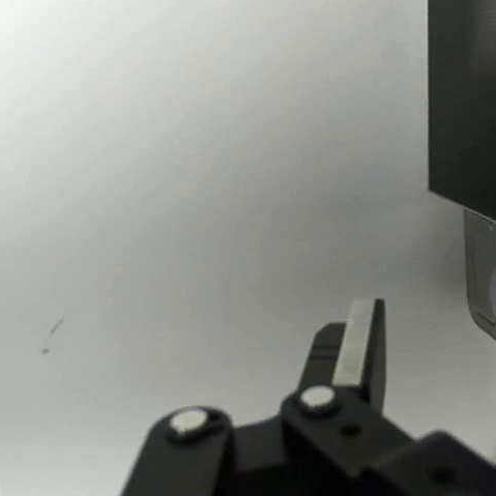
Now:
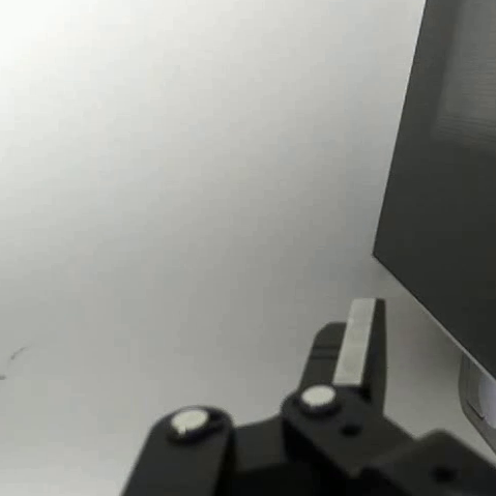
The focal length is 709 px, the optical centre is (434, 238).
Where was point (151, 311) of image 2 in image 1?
[173, 271]
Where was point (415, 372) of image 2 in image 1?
[424, 294]
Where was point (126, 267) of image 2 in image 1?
[143, 233]
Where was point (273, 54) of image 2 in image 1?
[250, 11]
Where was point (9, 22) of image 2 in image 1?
out of view
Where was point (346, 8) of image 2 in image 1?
out of view
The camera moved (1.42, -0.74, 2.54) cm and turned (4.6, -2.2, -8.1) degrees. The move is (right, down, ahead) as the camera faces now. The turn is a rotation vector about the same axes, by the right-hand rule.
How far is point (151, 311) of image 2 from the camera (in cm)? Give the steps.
Match in image 1: (173, 271)
Lens distortion: small
Without the rotation = (173, 271) rotated by (-4.6, 2.2, 8.1) degrees = (196, 292)
Parallax in x = 196 − 151 = 45 px
Pixels from centre = 196 − 434 = -238 px
Depth = (focal length × move right − pixels from centre × move ahead) ÷ parallax = (709 × 1.42 − (-238) × 2.54) ÷ 45 = (1006.78 − (-604.52)) ÷ 45 = 1611.3 ÷ 45 = 35.8 cm
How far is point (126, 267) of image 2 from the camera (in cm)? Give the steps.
Match in image 1: (143, 233)
Lens distortion: small
Without the rotation = (143, 233) rotated by (-4.6, 2.2, 8.1) degrees = (174, 251)
Parallax in x = 174 − 126 = 48 px
Pixels from centre = 174 − 434 = -260 px
Depth = (focal length × move right − pixels from centre × move ahead) ÷ parallax = (709 × 1.42 − (-260) × 2.54) ÷ 48 = (1006.78 − (-660.4)) ÷ 48 = 1667.18 ÷ 48 = 34.7 cm
